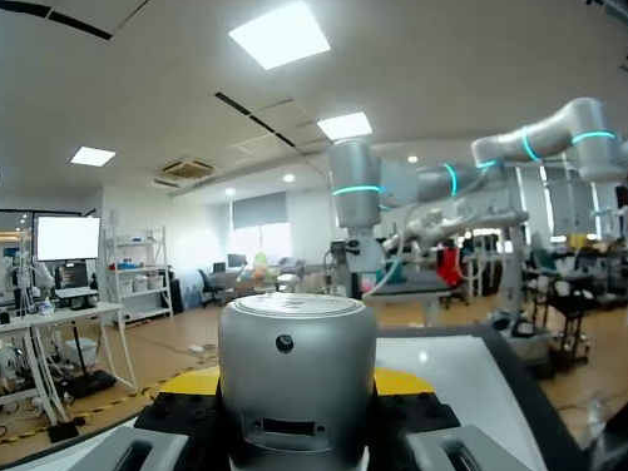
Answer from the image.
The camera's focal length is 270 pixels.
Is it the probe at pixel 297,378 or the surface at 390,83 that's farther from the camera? the surface at 390,83
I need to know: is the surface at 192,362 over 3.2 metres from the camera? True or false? false
